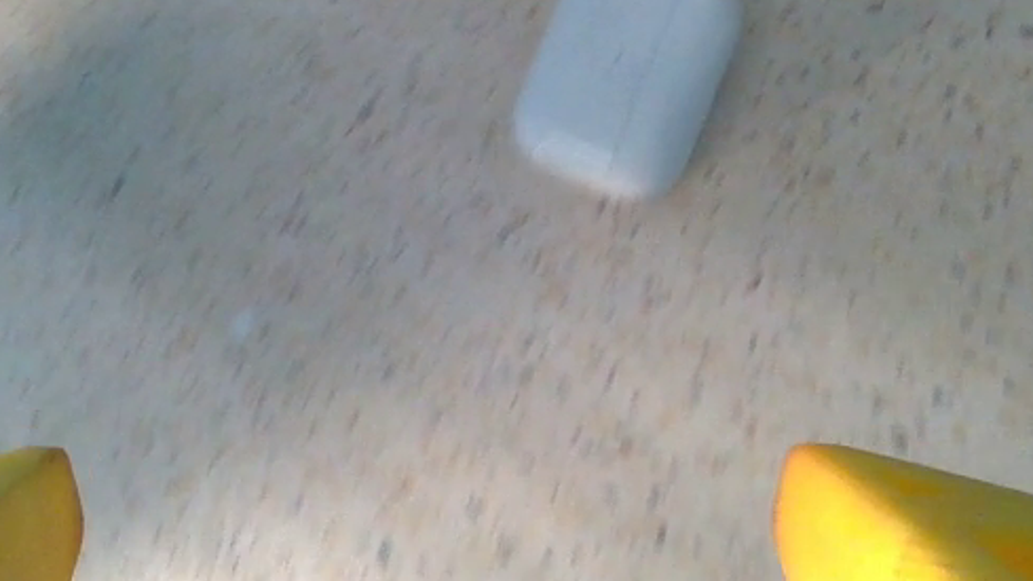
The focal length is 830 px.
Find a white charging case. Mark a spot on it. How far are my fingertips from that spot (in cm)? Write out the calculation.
Where the fingertips would meet: pixel (425, 491), depth ≈ 9.3 cm
White charging case: pixel (636, 47), depth ≈ 19.7 cm
Forward = object depth - fingertip depth = 19.7 - 9.3 = 10.4 cm
Right of the fingertips ≈ 5.2 cm
Down from the fingertips ≈ -6.7 cm
Distance = √(forward² + right² + down²) = √(10.4² + 5.2² + (-6.7)²) = 13.4 cm
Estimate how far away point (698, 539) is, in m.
0.188
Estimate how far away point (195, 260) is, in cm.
24.6
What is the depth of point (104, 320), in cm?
25.3
